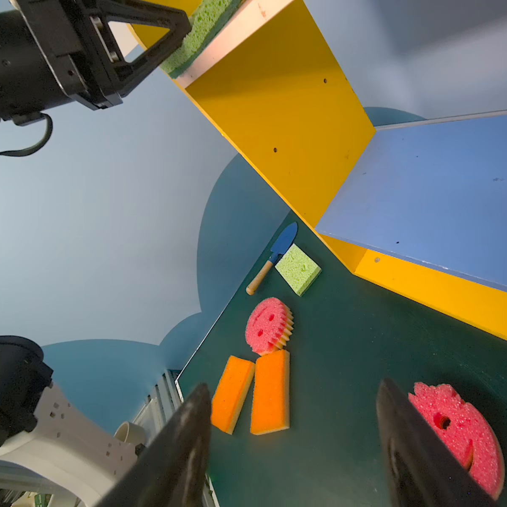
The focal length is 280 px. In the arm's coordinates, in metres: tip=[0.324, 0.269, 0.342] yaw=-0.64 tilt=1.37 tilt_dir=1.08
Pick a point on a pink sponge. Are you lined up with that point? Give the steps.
Pink sponge: pixel (461, 426)
Going straight down, the gripper lands: below the image
Offset right in the image ≈ 0.003 m
Offset up in the image ≈ 0.057 m
Image right, in the arm's axes = (cos(yaw), sin(yaw)) = (cos(-0.64), sin(-0.64)) = (0.802, -0.597)
Image up, in the arm's axes = (-sin(yaw), cos(yaw)) = (0.597, 0.802)
Move = offset right × image right + offset up × image up = 0.003 × (0.802, -0.597) + 0.057 × (0.597, 0.802) = (0.036, 0.044) m
Goal = tip + move = (0.324, 0.269) + (0.036, 0.044) = (0.360, 0.313) m
Distance to move = √(0.036² + 0.044²) = 0.057 m
Lined up (within 0.02 m)? 0.057 ≥ 0.02, so no
